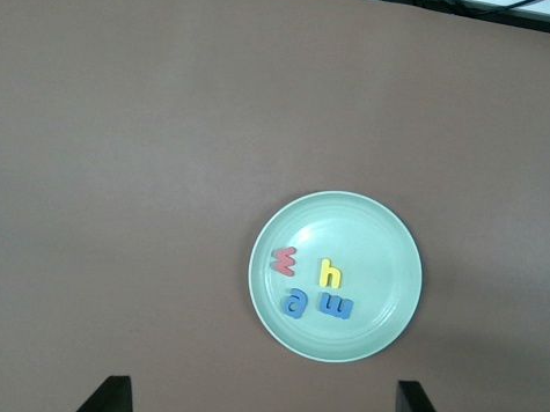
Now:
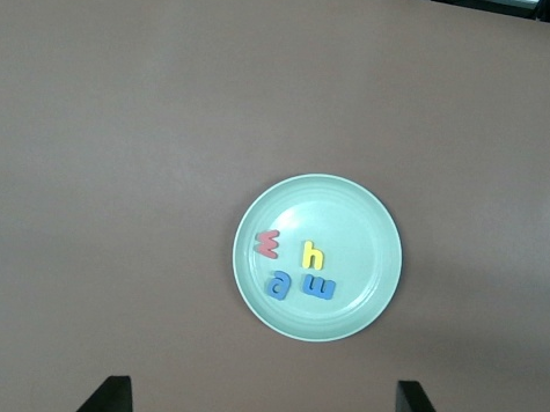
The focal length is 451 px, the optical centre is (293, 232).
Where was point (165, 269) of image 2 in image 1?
[178, 284]
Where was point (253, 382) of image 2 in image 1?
[266, 402]
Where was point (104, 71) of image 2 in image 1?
[121, 83]
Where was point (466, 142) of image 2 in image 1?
[488, 160]
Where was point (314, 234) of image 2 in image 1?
[332, 252]
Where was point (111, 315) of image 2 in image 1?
[124, 330]
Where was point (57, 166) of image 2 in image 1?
[72, 178]
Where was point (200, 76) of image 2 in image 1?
[218, 90]
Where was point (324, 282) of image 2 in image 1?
[341, 301]
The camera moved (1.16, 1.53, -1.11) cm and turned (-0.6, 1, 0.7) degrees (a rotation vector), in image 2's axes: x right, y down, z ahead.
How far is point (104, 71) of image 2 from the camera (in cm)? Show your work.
Same point in image 1: (121, 83)
Lens distortion: small
Without the rotation = (121, 83) rotated by (0.6, -1, -0.7) degrees = (109, 79)
Parallax in y = 79 - 71 = 8 px, too small to triangulate
Depth ≈ 56.6 cm
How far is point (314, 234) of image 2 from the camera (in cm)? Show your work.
Same point in image 1: (332, 252)
Lens distortion: small
Without the rotation = (332, 252) rotated by (0.6, -1, -0.7) degrees = (324, 247)
Parallax in y = 247 - 234 = 13 px
Pixels from centre = 247 - 232 = 15 px
Depth = (focal length * move down - pixels from centre * move ahead) / parallax = (451 * 1.53 - 15 * (-1.11)) / 13 = (690.03 - (-16.65)) / 13 = 706.68 / 13 = 54.4 cm
